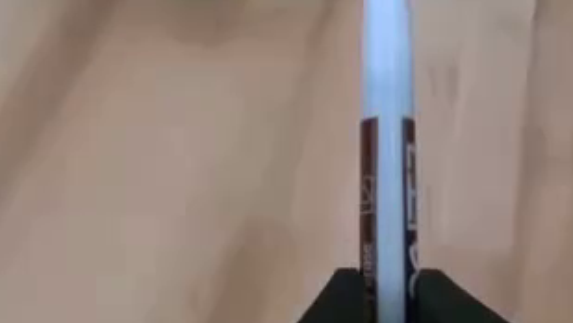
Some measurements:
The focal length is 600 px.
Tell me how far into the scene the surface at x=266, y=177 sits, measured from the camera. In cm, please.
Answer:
around 31.1 centimeters
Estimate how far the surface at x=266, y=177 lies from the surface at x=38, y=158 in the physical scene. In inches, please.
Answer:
around 4.4 inches
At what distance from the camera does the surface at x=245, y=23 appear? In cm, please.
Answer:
around 37.2 centimeters
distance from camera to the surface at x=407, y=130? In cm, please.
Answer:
around 10.2 centimeters
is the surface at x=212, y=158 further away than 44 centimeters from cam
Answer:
no
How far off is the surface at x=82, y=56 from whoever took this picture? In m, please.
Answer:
around 0.346 meters
